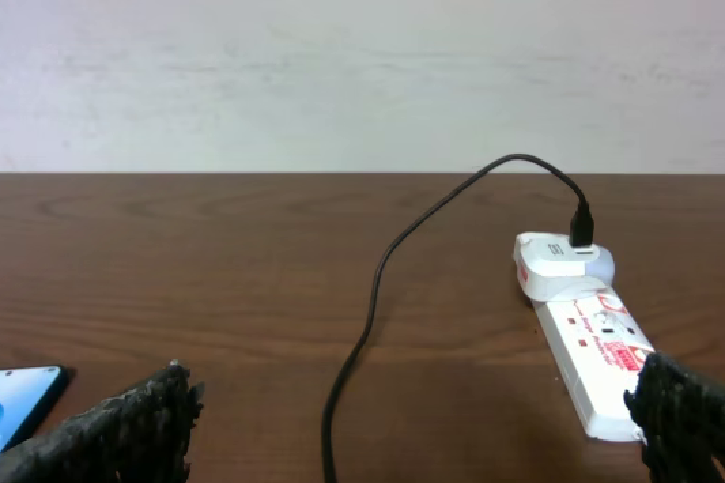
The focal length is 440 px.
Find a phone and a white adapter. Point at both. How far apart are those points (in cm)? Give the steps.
Phone: at (15, 393), depth ≈ 28.0 cm
White adapter: at (599, 342), depth ≈ 30.1 cm
Offset in the image plane ≈ 38.4 cm
Depth offset = 30.1 - 28.0 = 2.1 cm
Distance = √(offset in the image plane² + depth offset²) = √(38.4² + 2.1²) = 38.5 cm
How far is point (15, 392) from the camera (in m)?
0.28
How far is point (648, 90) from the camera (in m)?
0.56
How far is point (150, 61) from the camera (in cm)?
53.8
